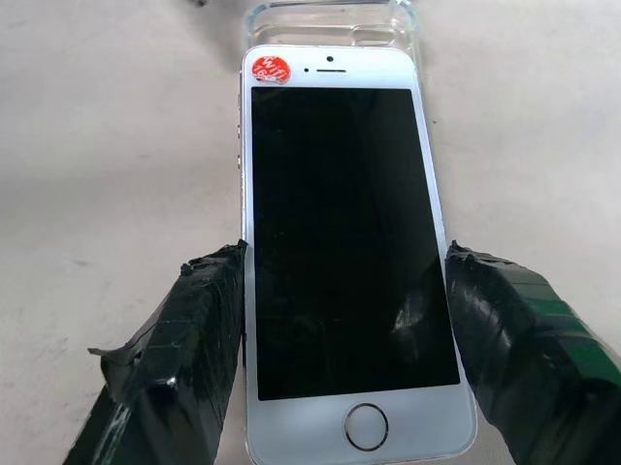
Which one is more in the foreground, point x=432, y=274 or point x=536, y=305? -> point x=536, y=305
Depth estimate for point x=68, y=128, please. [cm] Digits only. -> 11.5
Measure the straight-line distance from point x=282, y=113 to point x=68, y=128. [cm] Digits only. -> 6.5
